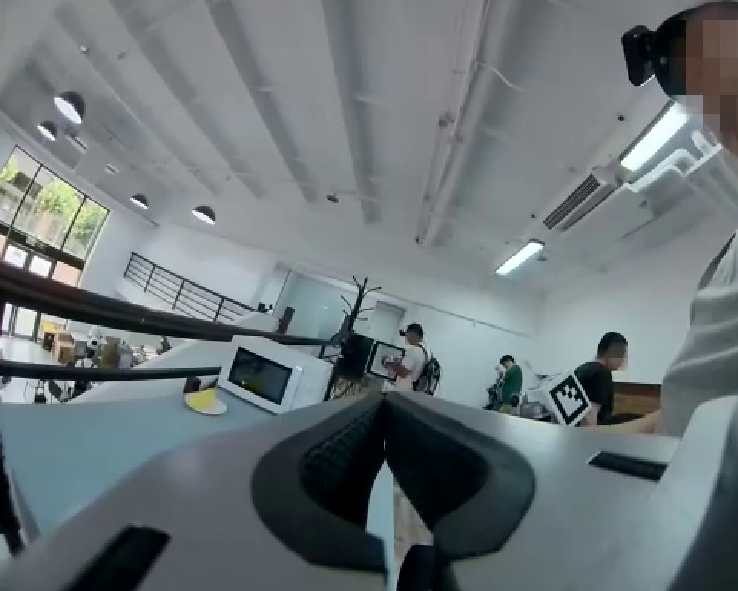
### Who is nearer to the camera, pixel (278, 99) or pixel (540, 168)?
pixel (540, 168)

### At what distance from the camera does pixel (413, 189) appear?
Maybe 11.6 ft.

### How far is pixel (563, 318) from where the picture was taken?
I'd estimate 11.5 ft.

